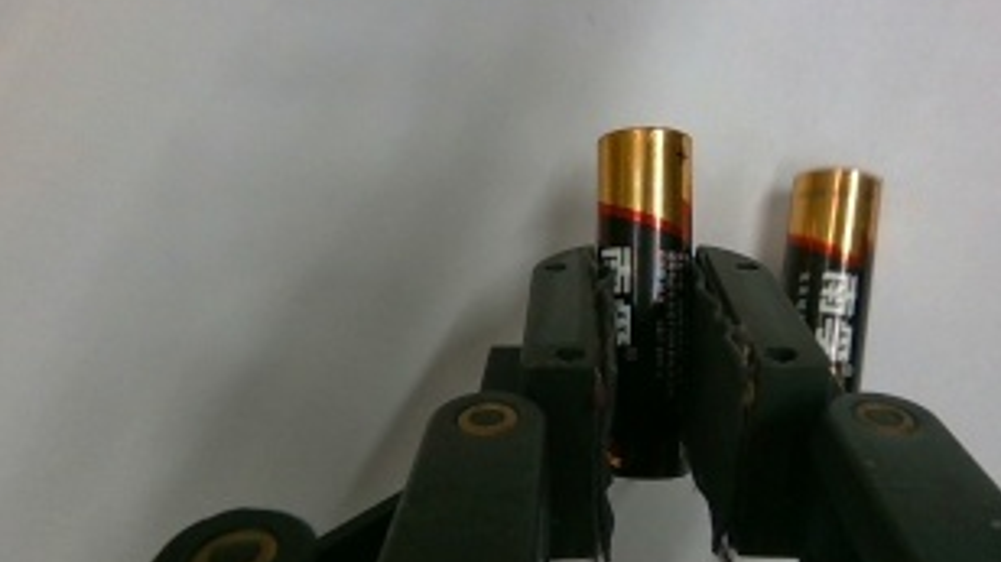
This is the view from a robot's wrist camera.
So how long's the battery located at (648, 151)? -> Somewhere around 4.4 cm.
